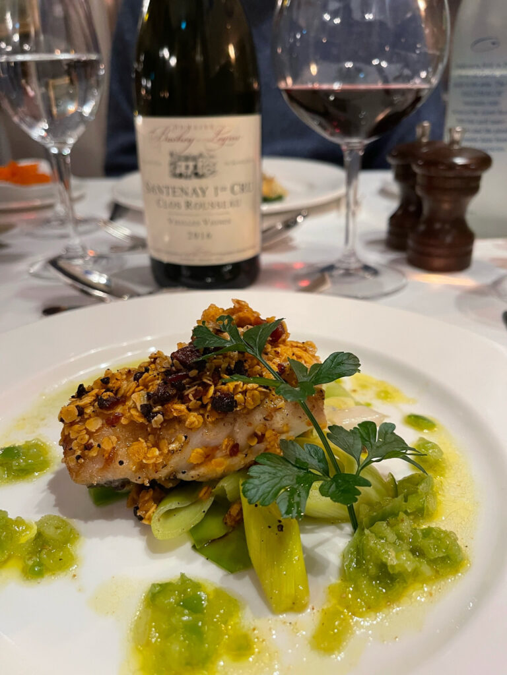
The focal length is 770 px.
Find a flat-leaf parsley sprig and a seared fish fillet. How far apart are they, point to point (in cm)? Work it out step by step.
Flat-leaf parsley sprig: pixel (310, 456), depth: about 31.8 cm
Seared fish fillet: pixel (185, 414), depth: about 34.1 cm
Gap across the image: about 5.6 cm
Depth gap = 34.1 - 31.8 = 2.3 cm
Distance = sqrt(gap across the image^2 + depth gap^2) = sqrt(5.6^2 + 2.3^2) = 6.1 cm
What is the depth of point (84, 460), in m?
0.337
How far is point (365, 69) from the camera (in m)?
0.495
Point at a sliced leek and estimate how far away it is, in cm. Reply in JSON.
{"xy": [276, 556], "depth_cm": 31.1}
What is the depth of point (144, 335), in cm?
44.8
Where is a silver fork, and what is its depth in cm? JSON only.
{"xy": [142, 243], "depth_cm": 65.0}
